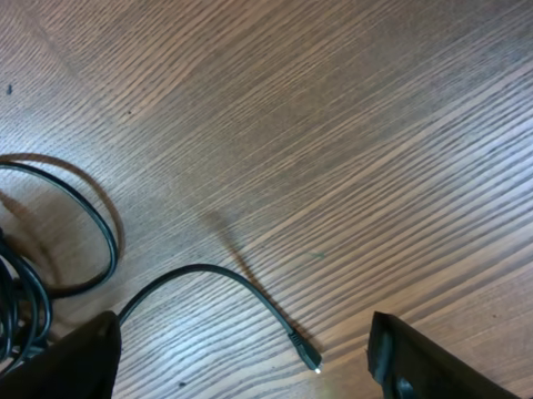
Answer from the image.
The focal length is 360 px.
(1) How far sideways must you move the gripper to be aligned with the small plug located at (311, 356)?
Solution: right by 2.1 in
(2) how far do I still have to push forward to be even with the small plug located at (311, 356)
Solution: 6.1 in
